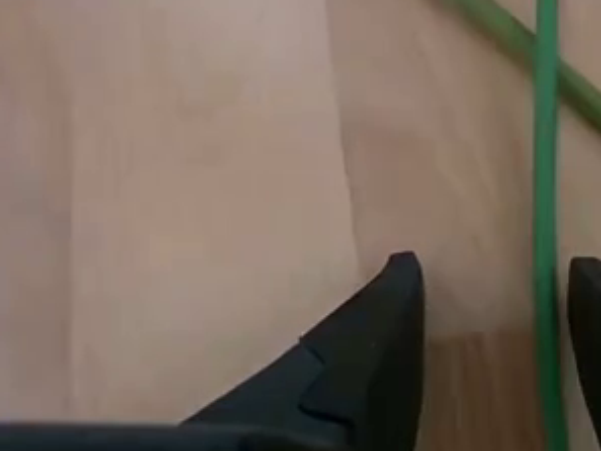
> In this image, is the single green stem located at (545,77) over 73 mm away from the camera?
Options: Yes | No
Yes
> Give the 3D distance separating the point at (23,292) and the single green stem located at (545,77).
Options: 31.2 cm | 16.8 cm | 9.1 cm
9.1 cm
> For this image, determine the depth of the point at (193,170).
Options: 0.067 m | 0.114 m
0.114 m
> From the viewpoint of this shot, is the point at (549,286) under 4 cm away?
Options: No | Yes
No
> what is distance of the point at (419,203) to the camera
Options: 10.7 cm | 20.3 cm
10.7 cm
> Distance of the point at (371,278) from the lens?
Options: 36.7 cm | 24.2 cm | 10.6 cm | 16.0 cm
10.6 cm
